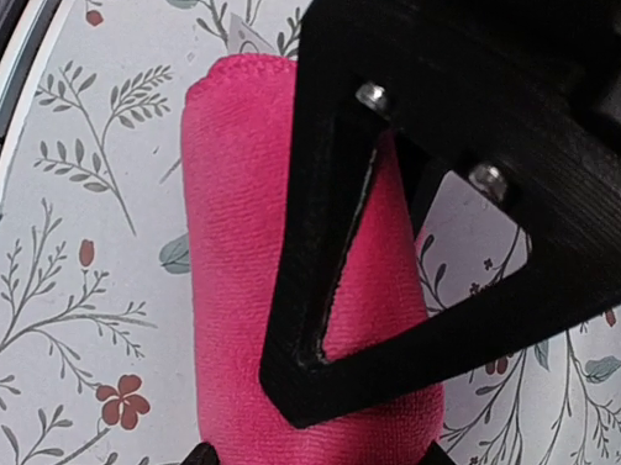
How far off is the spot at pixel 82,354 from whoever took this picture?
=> Approximately 11.7 centimetres.
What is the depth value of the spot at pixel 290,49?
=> About 14.1 centimetres.
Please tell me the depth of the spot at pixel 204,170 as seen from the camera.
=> Roughly 9.2 centimetres.
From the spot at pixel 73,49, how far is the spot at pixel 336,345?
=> approx 13.6 centimetres
